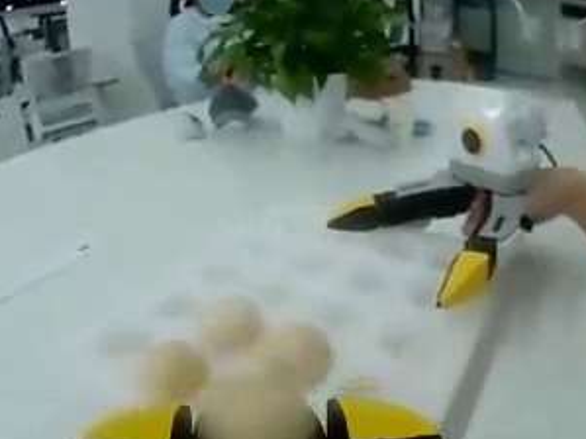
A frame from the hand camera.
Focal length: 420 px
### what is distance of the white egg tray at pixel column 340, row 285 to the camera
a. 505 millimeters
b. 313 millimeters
b

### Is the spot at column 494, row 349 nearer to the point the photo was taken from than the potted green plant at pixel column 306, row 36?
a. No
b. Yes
b

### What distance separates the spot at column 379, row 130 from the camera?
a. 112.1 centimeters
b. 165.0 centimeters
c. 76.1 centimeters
c

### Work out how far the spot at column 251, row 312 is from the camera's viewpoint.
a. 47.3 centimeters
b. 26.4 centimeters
b

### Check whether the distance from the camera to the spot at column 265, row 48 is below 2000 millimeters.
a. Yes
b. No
a

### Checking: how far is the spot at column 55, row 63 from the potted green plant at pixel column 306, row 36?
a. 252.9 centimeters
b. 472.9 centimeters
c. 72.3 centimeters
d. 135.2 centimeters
a

